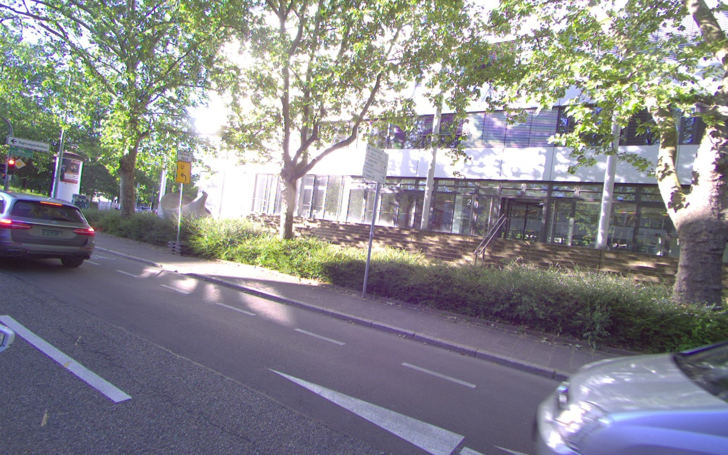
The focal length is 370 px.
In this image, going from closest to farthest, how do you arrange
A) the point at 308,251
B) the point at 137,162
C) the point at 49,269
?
the point at 49,269
the point at 308,251
the point at 137,162

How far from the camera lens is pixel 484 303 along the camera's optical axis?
8018 millimetres

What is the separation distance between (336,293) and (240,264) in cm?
405

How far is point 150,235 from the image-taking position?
1455cm

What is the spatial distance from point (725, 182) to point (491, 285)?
14.3 ft

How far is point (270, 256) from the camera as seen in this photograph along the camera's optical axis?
37.1 ft

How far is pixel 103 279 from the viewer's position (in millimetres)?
7800

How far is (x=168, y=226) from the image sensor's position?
546 inches

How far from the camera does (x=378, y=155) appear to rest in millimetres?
8981

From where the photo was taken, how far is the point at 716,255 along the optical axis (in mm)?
6508

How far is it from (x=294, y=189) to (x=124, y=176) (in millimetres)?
9815

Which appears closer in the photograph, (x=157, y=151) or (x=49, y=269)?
(x=49, y=269)

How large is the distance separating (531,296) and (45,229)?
32.0 feet

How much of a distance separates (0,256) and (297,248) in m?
6.56

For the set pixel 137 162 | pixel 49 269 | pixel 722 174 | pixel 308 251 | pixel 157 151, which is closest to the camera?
pixel 722 174

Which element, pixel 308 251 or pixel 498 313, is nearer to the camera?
pixel 498 313

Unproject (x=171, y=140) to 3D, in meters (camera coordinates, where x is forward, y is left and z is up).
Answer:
(22.42, 11.64, 5.61)

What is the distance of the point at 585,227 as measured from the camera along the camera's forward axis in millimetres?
48611

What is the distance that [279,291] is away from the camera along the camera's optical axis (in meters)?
8.88

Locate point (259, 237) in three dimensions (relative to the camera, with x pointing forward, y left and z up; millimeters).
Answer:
(13484, 3811, -4)

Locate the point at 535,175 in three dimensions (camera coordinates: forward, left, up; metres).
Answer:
(19.49, -8.82, 3.12)

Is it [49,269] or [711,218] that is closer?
[711,218]

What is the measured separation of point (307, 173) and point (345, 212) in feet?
48.5
